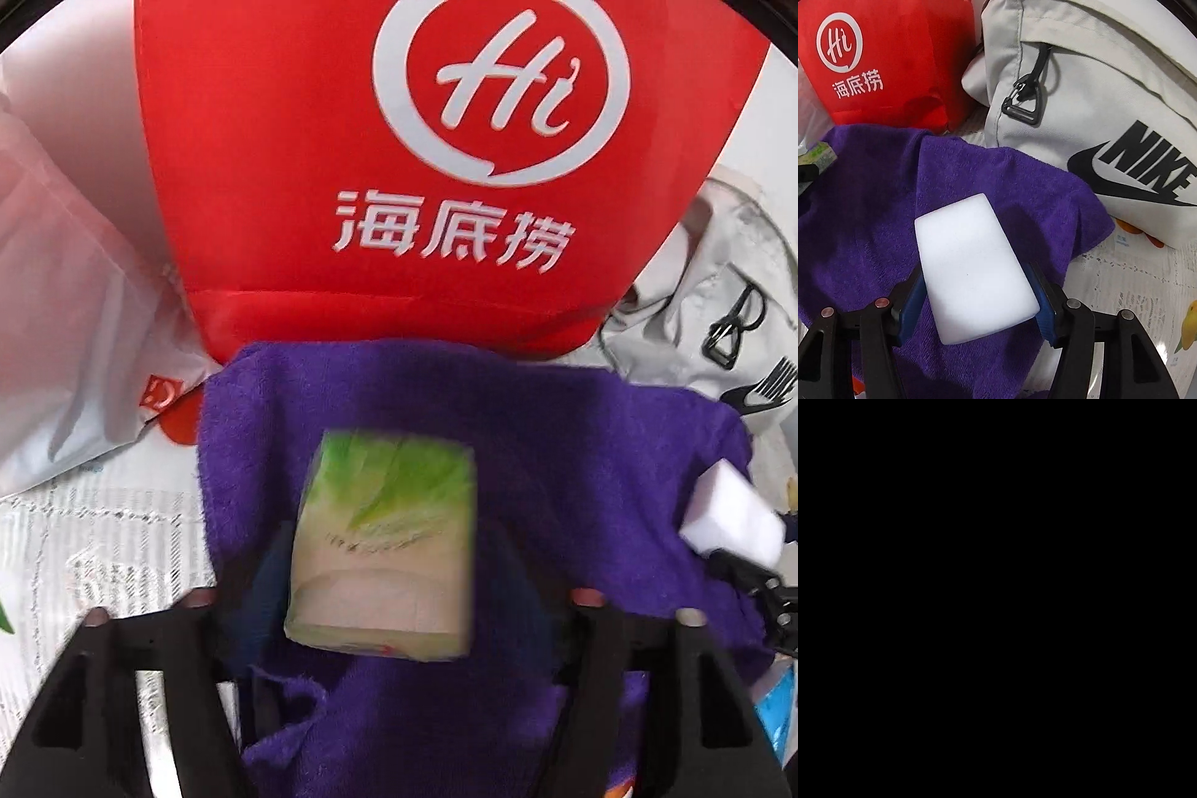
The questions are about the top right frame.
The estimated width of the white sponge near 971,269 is 4.8 cm.
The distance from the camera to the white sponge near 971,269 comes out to 9.3 cm.
